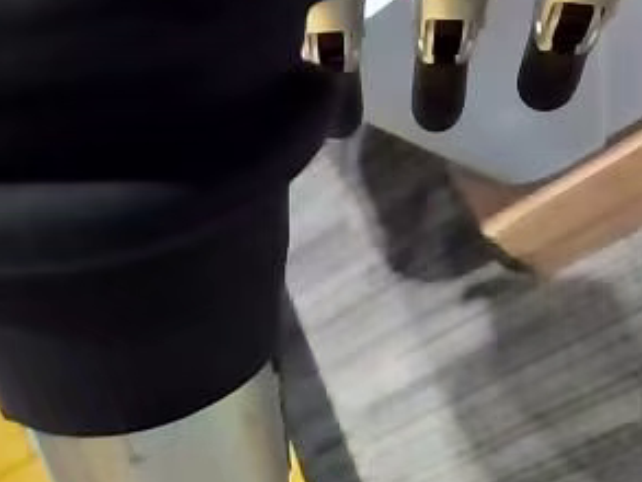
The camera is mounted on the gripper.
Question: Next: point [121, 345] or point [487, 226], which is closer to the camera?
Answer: Point [121, 345].

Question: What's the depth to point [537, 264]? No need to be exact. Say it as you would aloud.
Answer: Fifty-eight centimetres.

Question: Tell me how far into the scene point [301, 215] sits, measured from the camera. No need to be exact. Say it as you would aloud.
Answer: Seventy-seven centimetres.

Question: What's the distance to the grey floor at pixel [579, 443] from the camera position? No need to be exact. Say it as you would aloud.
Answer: Fifty-eight centimetres.

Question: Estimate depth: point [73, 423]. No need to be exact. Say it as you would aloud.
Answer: Six centimetres.

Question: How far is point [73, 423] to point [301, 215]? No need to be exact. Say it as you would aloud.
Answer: Seventy-one centimetres.

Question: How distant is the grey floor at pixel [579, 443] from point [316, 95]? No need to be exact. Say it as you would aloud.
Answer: Sixty centimetres.

